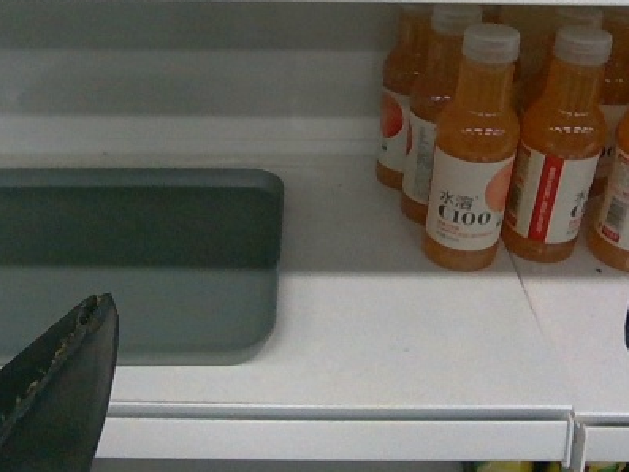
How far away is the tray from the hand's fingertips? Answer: 44.0 cm.
